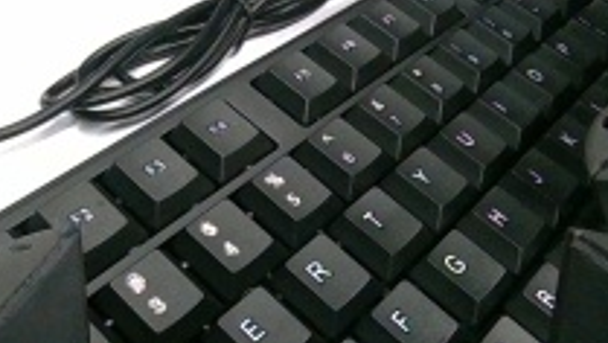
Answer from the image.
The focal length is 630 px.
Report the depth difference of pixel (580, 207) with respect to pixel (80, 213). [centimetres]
4
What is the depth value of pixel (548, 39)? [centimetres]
20
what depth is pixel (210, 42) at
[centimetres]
18
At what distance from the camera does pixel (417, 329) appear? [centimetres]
12
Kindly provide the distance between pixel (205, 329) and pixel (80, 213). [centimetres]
3
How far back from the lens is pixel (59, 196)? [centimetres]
12
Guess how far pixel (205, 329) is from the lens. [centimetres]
12
